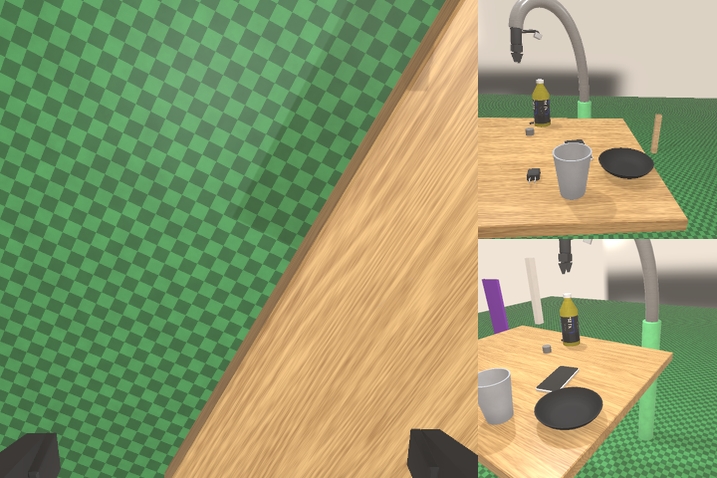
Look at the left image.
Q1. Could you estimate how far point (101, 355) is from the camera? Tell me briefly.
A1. From the lens, point (101, 355) is about 126.2cm away.

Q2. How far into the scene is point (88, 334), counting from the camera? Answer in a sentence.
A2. Relative to the camera, point (88, 334) sits at a depth of 124.2cm.

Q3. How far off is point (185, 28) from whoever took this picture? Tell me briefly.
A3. The depth of point (185, 28) is 101.2cm.

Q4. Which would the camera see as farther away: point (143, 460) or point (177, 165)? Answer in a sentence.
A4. Of point (143, 460) and point (177, 165), the one with the larger depth is point (143, 460).

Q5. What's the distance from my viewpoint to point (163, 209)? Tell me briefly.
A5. Measured from the camera, point (163, 209) is 113.7cm away.

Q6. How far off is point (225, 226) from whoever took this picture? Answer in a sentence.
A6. From the look of it, point (225, 226) is 115.0cm from the camera.

